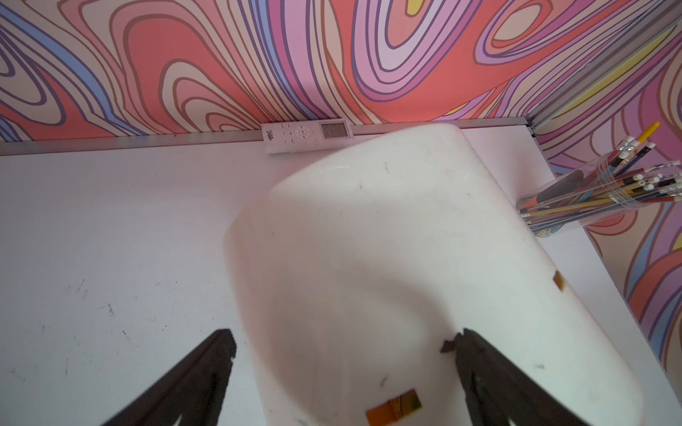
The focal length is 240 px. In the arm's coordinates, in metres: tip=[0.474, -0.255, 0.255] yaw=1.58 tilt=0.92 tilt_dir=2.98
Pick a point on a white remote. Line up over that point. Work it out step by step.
White remote: at (295, 136)
Where the gripper would land: (338, 343)
Offset right in the image ~ -0.031 m
Offset up in the image ~ 0.272 m
Image right, in the arm's axes = (cos(yaw), sin(yaw)) = (cos(1.58), sin(1.58)) = (-0.009, 1.000)
Image up, in the arm's axes = (-sin(yaw), cos(yaw)) = (-1.000, -0.009)
Move = offset right * image right + offset up * image up = -0.031 * (-0.009, 1.000) + 0.272 * (-1.000, -0.009) = (-0.272, -0.033) m
New position = tip + move = (0.474, -0.255) + (-0.272, -0.033) = (0.202, -0.288) m
Distance to move = sqrt((-0.272)**2 + (-0.033)**2) = 0.274 m
Lined up already (within 0.02 m)? 0.274 >= 0.02, so no
